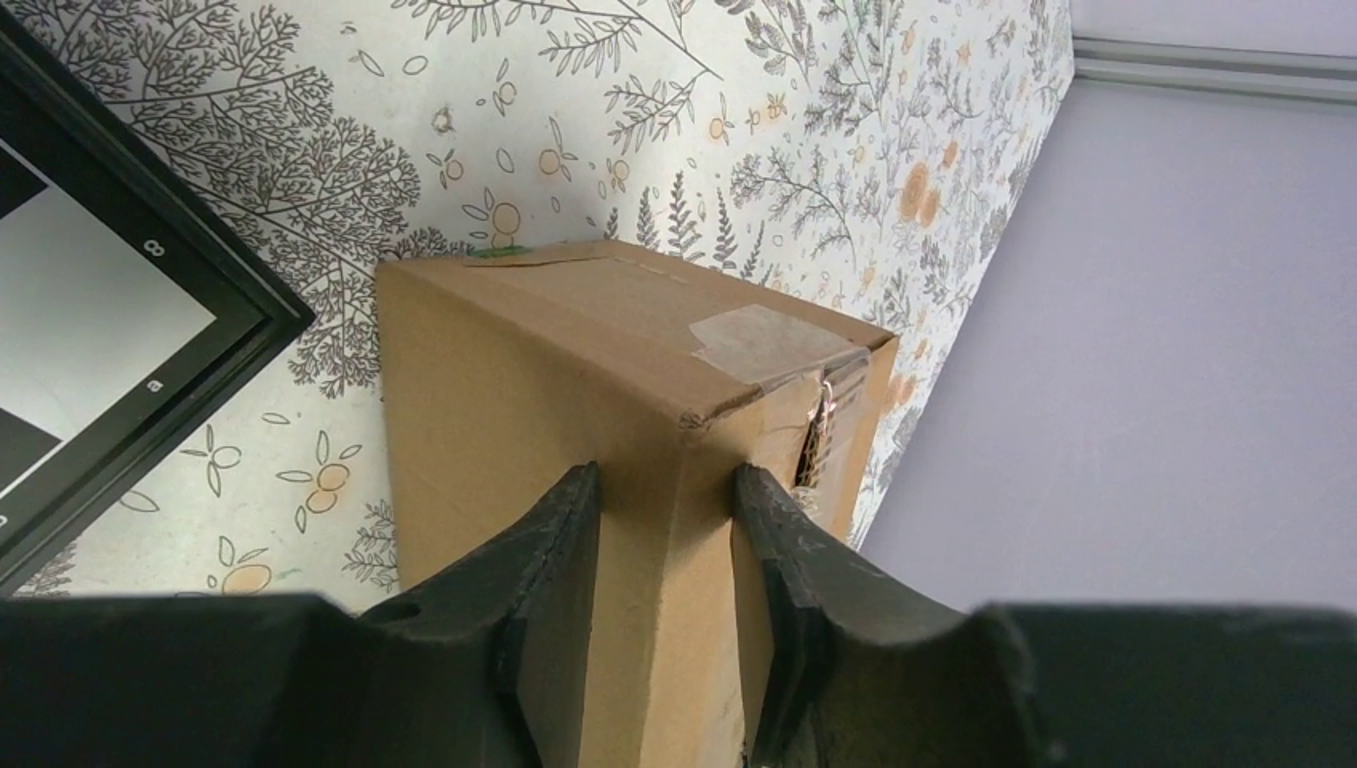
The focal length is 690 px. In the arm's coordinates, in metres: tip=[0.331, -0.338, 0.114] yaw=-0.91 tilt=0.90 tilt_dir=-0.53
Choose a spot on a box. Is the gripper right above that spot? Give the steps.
Box: at (581, 352)
Where the gripper would land: (404, 325)
Gap right in the image ≈ -0.005 m (measured parallel to the ground, though from here the point appears right of the landing spot)
Gap up in the image ≈ 0.025 m (measured parallel to the ground, though from here the point appears below the landing spot)
Image right, in the arm's axes = (cos(yaw), sin(yaw)) = (cos(-0.91), sin(-0.91)) = (0.614, -0.790)
Image up, in the arm's axes = (-sin(yaw), cos(yaw)) = (0.790, 0.614)
Move = gap right × image right + gap up × image up = -0.005 × (0.614, -0.790) + 0.025 × (0.790, 0.614) = (0.017, 0.019) m
Target = tip + move = (0.331, -0.338) + (0.017, 0.019) = (0.348, -0.319) m
Length of the move = √(0.017² + 0.019²) = 0.025 m
Lined up (within 0.02 m)? 0.025 ≥ 0.02, so no
